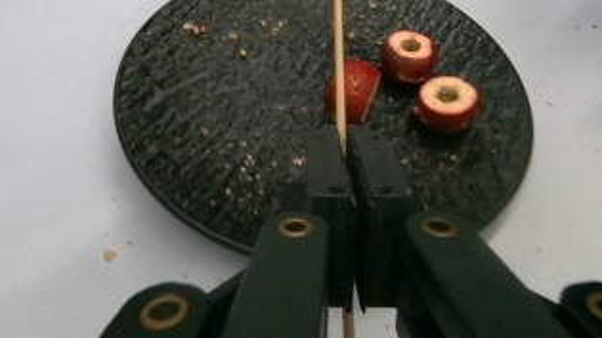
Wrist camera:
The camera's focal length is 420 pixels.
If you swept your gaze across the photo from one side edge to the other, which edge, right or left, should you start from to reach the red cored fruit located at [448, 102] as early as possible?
right
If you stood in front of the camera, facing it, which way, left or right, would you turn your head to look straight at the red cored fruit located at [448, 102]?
left
